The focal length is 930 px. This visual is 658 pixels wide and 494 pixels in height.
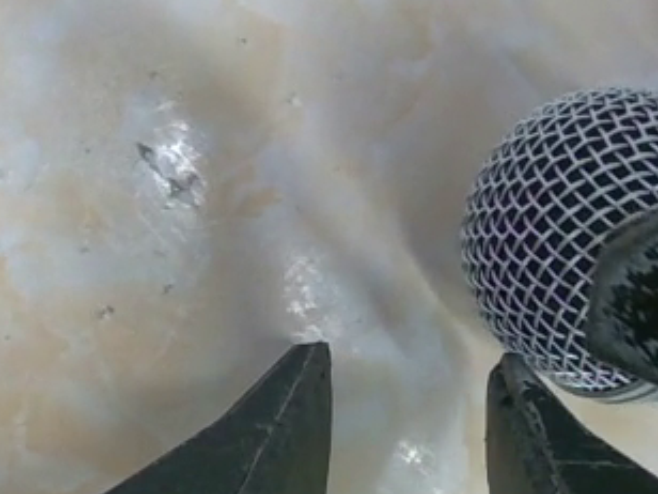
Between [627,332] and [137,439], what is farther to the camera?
[137,439]

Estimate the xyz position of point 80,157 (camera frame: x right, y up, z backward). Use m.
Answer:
(-0.037, 0.014, -0.143)

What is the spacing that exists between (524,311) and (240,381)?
0.156 ft

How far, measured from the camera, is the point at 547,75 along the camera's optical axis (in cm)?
17.4

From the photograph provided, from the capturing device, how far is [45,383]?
14.0 cm

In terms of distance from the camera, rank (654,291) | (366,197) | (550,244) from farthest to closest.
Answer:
(366,197) → (550,244) → (654,291)

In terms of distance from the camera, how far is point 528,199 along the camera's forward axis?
0.14 metres

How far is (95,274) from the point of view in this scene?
14.3 centimetres

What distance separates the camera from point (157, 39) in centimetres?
14.8

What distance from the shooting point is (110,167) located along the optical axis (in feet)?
0.47

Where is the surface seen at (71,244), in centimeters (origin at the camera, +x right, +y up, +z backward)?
(-3.9, 0.0, -14.2)

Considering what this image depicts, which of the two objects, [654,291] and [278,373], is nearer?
[654,291]

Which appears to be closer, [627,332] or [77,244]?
[627,332]

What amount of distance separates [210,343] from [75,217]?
0.03 meters

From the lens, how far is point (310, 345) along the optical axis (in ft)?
0.50

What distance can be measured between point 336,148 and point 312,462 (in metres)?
0.06

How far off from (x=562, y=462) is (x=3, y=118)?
0.10m

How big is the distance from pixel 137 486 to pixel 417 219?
0.08 m

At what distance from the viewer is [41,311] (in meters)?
0.14

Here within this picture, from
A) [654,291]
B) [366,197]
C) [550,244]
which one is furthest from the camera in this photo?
[366,197]

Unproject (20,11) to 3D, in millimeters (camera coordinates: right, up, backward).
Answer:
(-46, 35, -141)

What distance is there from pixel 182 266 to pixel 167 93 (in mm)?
27

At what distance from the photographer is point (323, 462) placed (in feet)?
0.46
